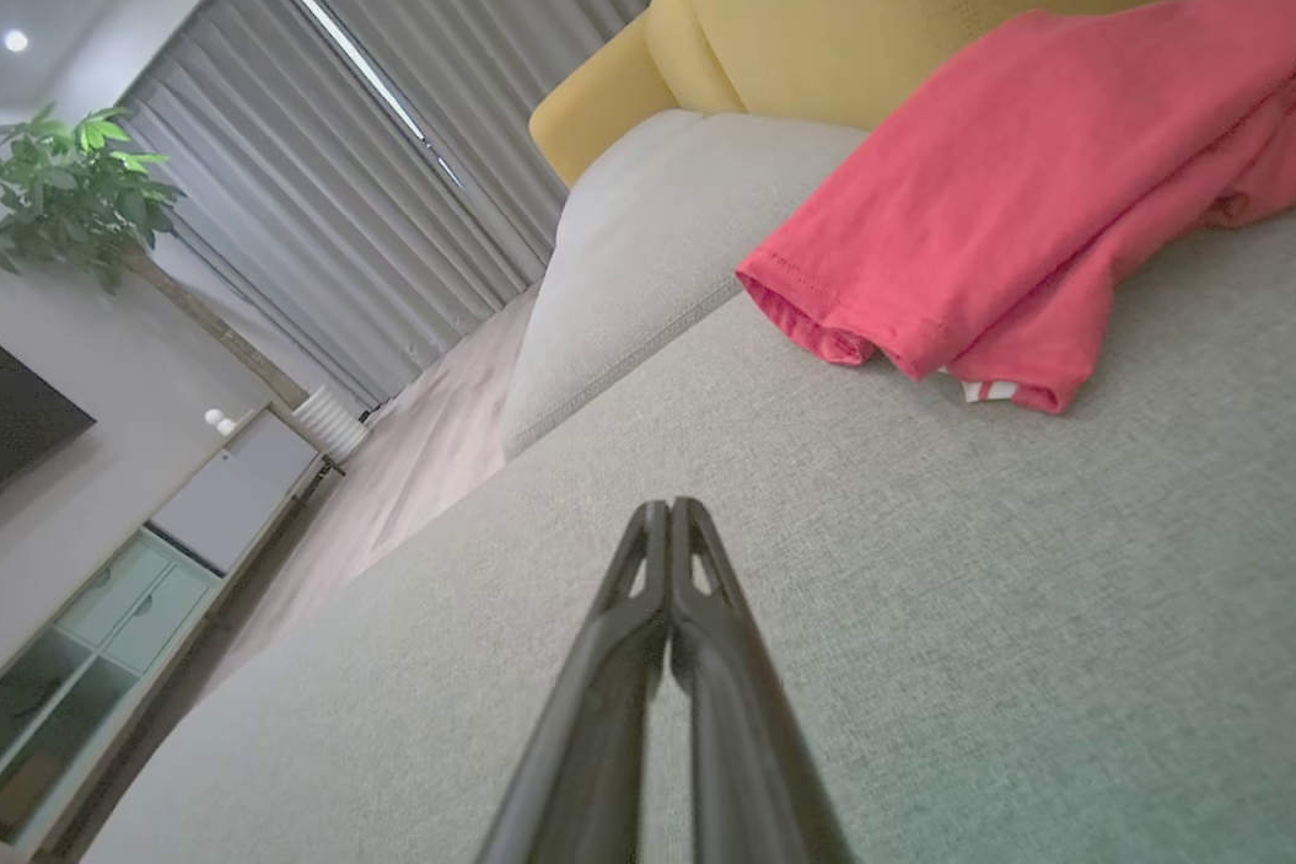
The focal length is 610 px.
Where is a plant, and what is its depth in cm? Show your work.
Pixel: (74, 188)
Opposite edges: (62, 264), (92, 112)
Size in the image = √((92 − 62)² + (264 − 112)²) = 155 px
Real size ≈ 67.9 cm
Depth = focal length × real size ÷ size in the image = 610 × 67.9 ÷ 155 = 267.2 cm
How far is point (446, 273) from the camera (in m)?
3.627
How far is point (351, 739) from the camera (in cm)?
30.2
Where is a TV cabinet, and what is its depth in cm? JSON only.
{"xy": [122, 594], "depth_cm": 188.4}
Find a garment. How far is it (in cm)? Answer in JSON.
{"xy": [1044, 199], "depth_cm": 20.1}
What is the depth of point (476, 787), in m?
0.226
